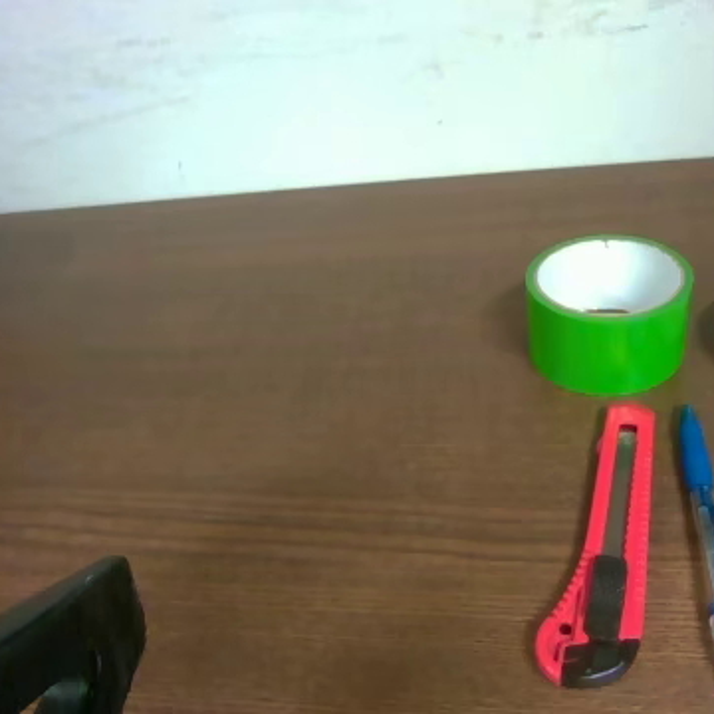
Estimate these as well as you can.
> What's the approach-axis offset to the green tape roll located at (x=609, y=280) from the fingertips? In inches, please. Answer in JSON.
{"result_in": 12.2}
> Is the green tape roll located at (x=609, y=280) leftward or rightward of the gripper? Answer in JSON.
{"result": "right"}
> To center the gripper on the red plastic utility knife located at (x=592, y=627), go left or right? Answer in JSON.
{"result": "right"}
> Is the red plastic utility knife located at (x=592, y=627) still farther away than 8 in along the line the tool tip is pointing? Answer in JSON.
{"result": false}
